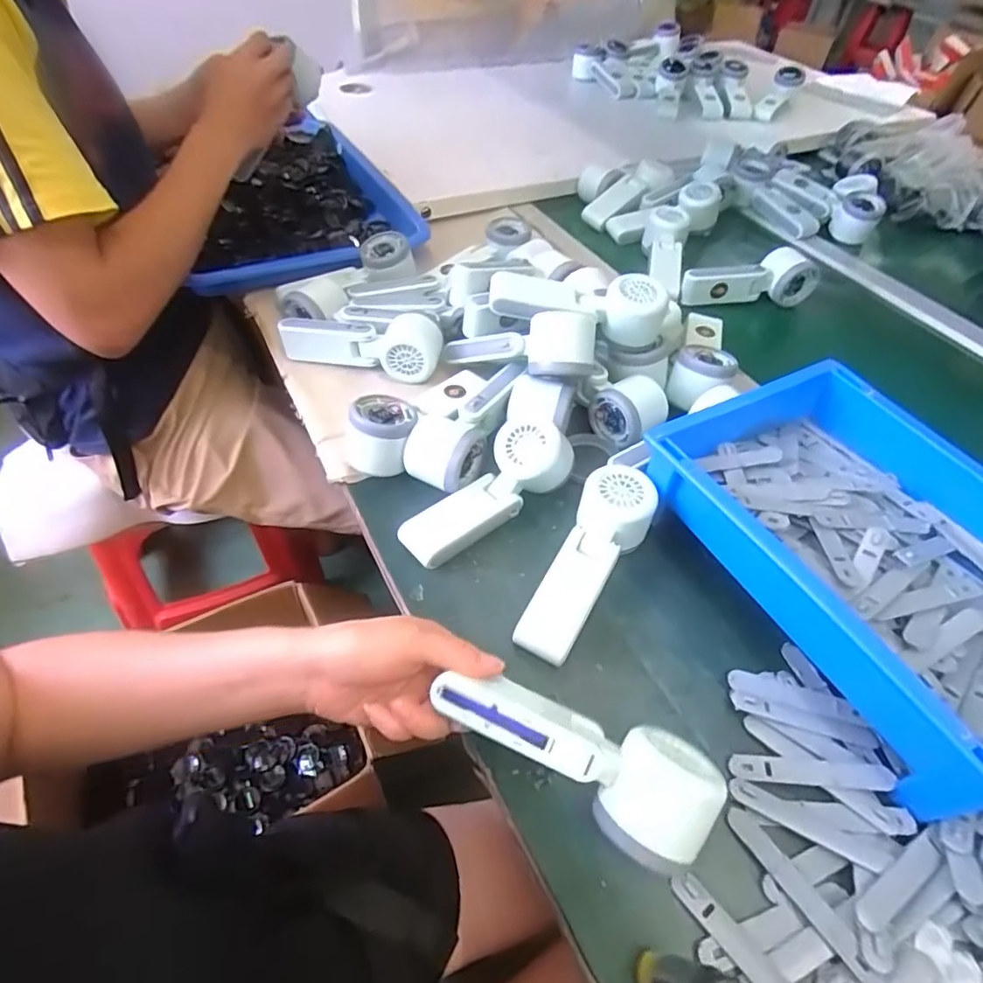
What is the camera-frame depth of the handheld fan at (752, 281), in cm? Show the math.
Edges: (683, 275), (819, 278)
Actual span parallel to the image plane: about 17.3 cm
Span in pixels = sqrt((819 - 683)^2 + (278 - 275)^2) = 136 px
Focal length: about 580 px
Depth = focal length * actual span / span in pixels = 580 * 17.3 / 136 = 73.8 cm
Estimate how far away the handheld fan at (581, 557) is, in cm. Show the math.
Edges: (636, 468), (544, 660)
Actual span parallel to the image plane: about 16.3 cm
Span in pixels = sqrt((636 - 544)^2 + (660 - 468)^2) = 213 px
Depth = focal length * actual span / span in pixels = 580 * 16.3 / 213 = 44.4 cm
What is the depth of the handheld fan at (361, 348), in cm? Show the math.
Edges: (283, 347), (444, 347)
Actual span parallel to the image plane: about 16.9 cm
Span in pixels = 444 - 283 = 161 px
Depth = focal length * actual span / span in pixels = 580 * 16.9 / 161 = 60.9 cm
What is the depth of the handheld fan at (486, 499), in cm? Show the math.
Edges: (400, 543), (563, 432)
Actual span parallel to the image plane: about 16.5 cm
Span in pixels = sqrt((563 - 400)^2 + (543 - 432)^2) = 197 px
Depth = focal length * actual span / span in pixels = 580 * 16.5 / 197 = 48.6 cm
